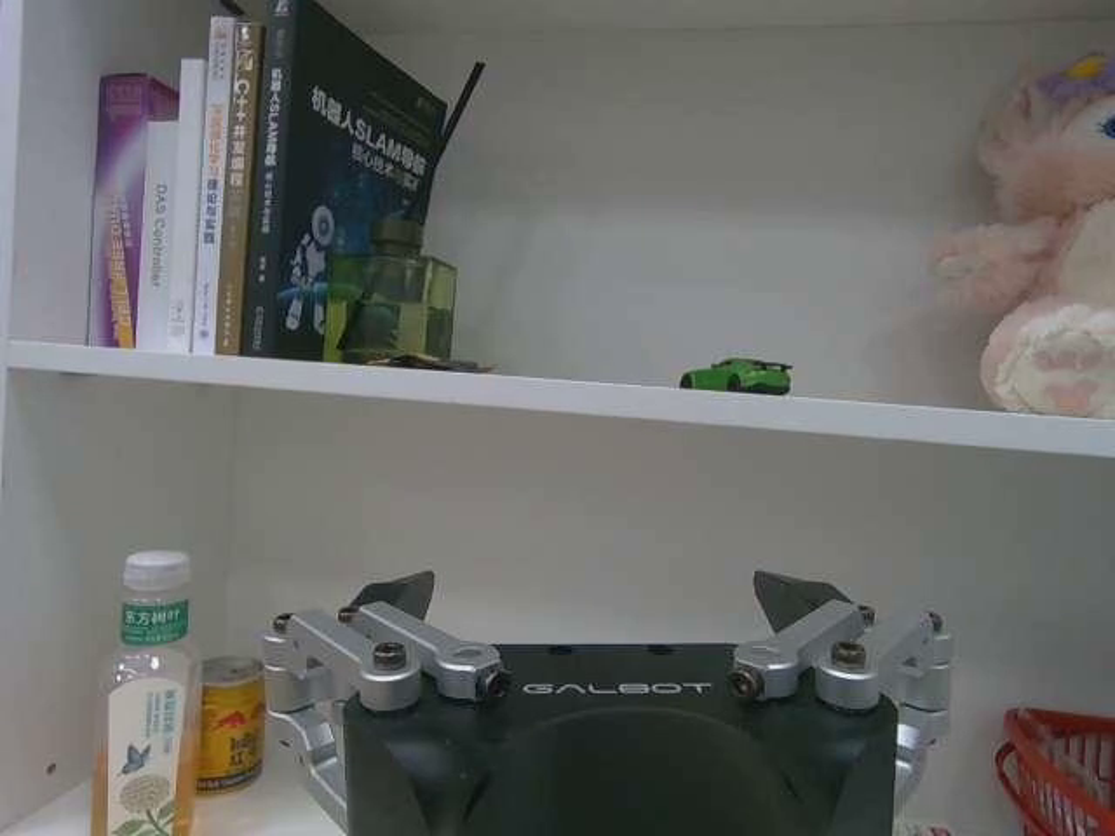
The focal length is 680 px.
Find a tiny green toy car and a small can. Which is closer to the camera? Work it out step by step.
Tiny green toy car: at (737, 373), depth ≈ 41.8 cm
Small can: at (234, 709), depth ≈ 52.9 cm
Comparison: 41.8 < 52.9
Closer to the camera: tiny green toy car
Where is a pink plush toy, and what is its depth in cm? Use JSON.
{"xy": [1042, 265], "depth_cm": 45.3}
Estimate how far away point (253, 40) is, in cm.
47.2
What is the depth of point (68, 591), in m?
0.515
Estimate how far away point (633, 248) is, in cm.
60.7
